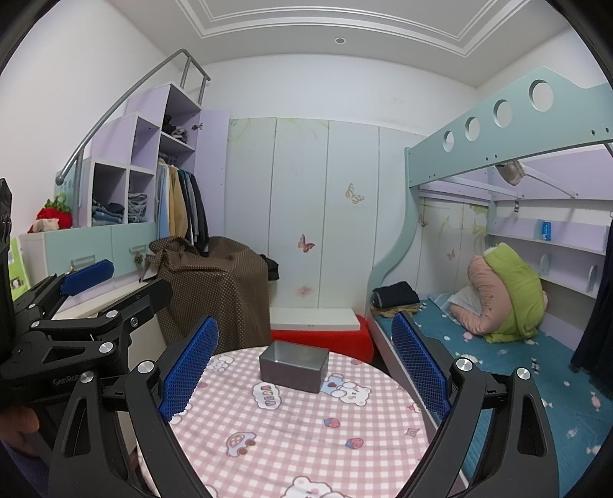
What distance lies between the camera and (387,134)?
1633 millimetres

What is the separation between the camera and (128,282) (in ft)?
3.100

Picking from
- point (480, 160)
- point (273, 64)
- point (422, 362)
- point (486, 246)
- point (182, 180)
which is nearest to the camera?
point (422, 362)

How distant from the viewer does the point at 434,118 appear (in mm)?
1608

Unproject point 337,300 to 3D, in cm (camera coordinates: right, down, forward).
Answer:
(28.5, 36.0, 183.1)

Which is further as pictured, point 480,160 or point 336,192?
point 336,192

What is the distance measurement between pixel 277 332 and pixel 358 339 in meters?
0.539

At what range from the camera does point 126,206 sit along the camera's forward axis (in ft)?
2.984

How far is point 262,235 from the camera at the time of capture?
5.796 feet

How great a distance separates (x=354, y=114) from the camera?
163.1cm

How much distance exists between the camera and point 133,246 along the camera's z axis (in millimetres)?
972

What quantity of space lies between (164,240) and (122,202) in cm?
33.4

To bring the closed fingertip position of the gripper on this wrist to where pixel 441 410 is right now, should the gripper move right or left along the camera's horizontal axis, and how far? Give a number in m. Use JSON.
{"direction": "right", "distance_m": 0.047}

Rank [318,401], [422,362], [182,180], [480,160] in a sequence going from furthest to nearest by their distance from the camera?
1. [182,180]
2. [480,160]
3. [318,401]
4. [422,362]

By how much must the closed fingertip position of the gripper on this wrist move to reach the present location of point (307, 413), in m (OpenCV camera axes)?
(0.011, 0.280, 0.267)

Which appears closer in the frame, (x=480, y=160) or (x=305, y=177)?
(x=480, y=160)

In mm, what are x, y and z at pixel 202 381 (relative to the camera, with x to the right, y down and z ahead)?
(-234, 299, 468)

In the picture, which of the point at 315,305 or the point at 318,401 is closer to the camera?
the point at 318,401

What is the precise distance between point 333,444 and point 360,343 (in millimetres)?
1258

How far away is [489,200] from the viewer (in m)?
1.610

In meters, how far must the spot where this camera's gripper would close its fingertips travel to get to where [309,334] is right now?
1.443

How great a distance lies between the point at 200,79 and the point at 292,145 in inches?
43.27

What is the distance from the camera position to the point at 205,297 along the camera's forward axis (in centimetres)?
102.0

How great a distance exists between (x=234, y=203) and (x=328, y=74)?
1360 mm

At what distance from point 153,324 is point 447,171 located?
1.771m

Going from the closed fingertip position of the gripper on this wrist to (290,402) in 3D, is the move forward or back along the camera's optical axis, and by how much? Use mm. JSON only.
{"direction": "forward", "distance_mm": 301}

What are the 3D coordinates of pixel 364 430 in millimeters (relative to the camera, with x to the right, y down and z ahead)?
(118, 326, 340)
